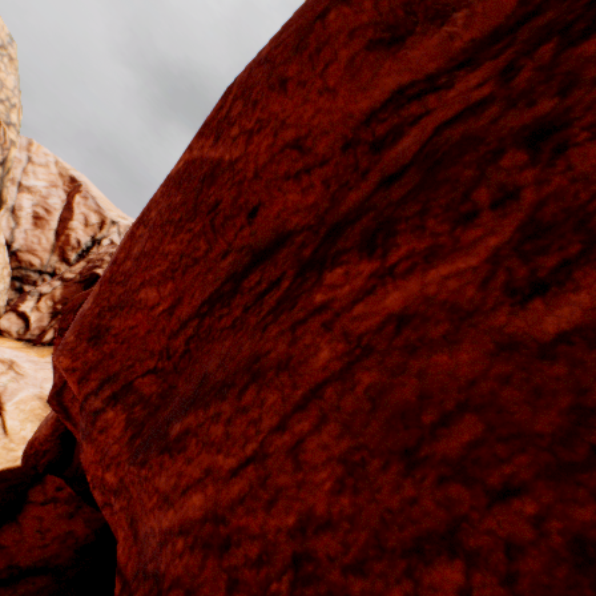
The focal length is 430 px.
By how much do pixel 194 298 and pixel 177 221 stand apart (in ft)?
2.46

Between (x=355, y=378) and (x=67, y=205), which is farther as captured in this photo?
(x=67, y=205)

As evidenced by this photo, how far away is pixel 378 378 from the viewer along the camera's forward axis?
2023mm

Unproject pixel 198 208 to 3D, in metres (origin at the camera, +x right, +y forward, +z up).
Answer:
(-0.80, 3.38, 0.70)

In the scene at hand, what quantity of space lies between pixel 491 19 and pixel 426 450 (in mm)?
2590

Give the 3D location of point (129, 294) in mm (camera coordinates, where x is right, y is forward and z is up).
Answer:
(-1579, 3834, 25)

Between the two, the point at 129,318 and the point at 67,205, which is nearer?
the point at 129,318

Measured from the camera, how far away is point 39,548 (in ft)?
49.7

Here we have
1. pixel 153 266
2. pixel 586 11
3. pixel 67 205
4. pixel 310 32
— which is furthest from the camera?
pixel 67 205

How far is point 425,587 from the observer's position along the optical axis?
4.99ft

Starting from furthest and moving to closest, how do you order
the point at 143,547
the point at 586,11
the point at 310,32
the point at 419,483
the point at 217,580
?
the point at 310,32, the point at 586,11, the point at 143,547, the point at 217,580, the point at 419,483

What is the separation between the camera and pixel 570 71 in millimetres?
2421

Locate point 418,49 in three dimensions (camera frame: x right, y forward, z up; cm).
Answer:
(70, 288, 148)

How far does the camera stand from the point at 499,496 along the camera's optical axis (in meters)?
1.56

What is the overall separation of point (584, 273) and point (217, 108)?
2.91m

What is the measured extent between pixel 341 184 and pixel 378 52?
0.83 metres

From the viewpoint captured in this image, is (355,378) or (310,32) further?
(310,32)

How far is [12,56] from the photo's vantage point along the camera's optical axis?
22579mm

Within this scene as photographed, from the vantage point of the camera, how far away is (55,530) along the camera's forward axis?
51.9 ft

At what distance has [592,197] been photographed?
1958 mm

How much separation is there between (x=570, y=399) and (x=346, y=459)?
2.85 ft

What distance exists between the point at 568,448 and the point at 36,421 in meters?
22.6

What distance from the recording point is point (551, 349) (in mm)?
1725
